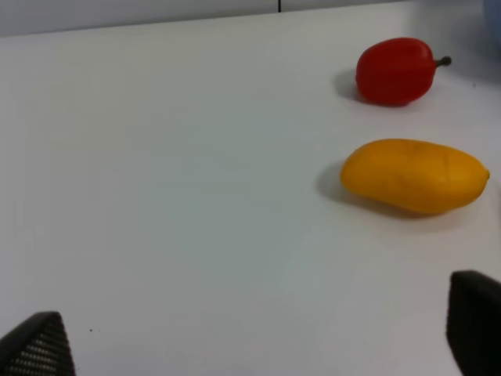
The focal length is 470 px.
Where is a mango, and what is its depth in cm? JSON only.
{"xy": [419, 176], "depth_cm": 39.3}
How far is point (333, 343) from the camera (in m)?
0.357
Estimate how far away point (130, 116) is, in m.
0.542
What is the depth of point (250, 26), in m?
0.651
